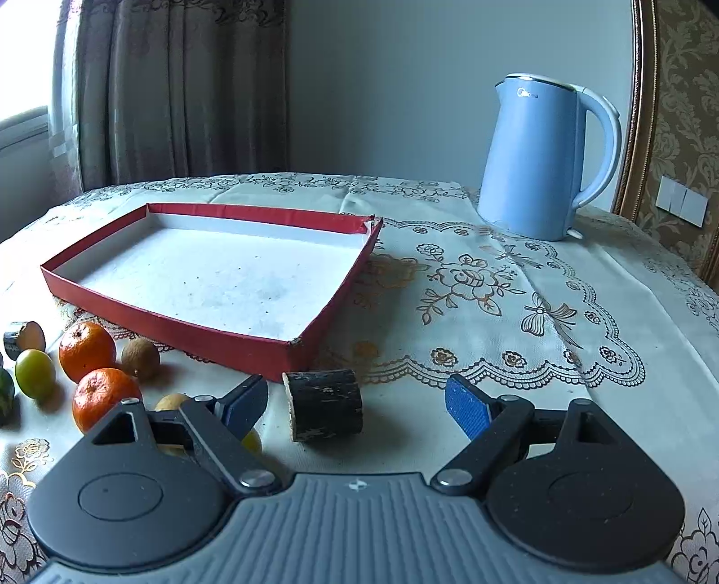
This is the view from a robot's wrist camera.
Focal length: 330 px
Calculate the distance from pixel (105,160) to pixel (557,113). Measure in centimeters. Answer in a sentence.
It comes to 101.5 centimetres.
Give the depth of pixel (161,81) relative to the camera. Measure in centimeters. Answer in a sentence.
Its depth is about 70.7 centimetres.
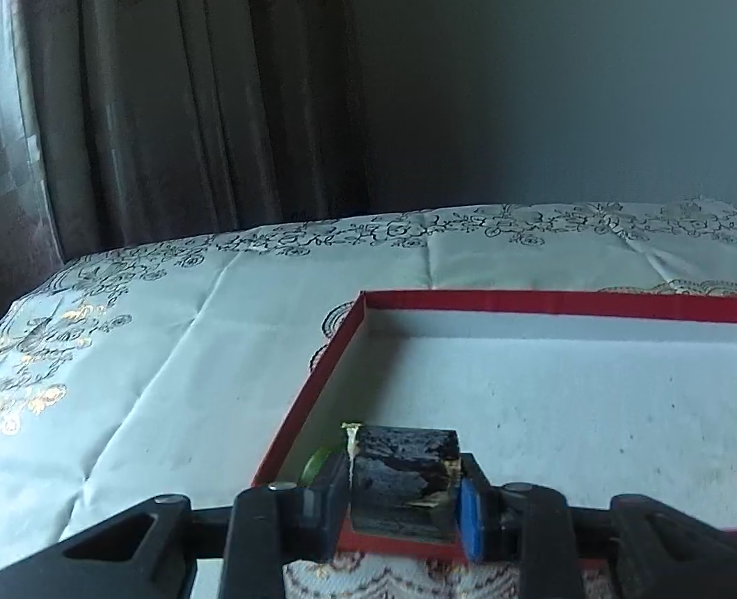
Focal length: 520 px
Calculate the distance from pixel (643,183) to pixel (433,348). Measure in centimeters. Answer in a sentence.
It comes to 98.6 centimetres.
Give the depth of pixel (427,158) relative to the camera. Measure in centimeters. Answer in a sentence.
Its depth is about 126.3 centimetres.
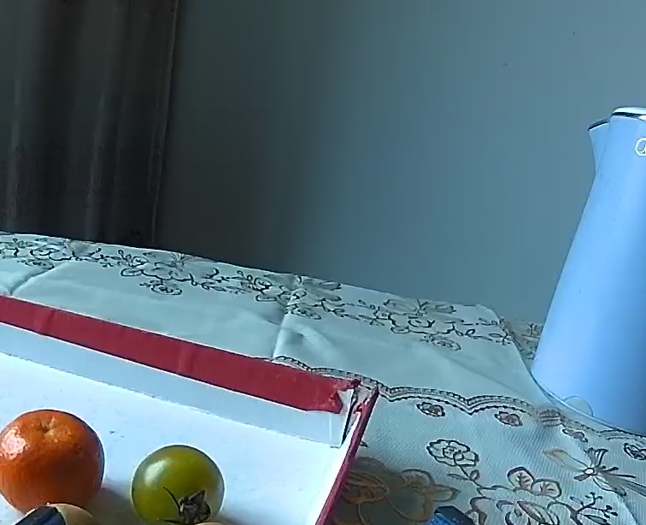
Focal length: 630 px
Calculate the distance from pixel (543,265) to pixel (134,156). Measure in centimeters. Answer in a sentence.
It comes to 86.7 centimetres.
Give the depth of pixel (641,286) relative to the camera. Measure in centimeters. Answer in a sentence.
Its depth is about 42.6 centimetres.
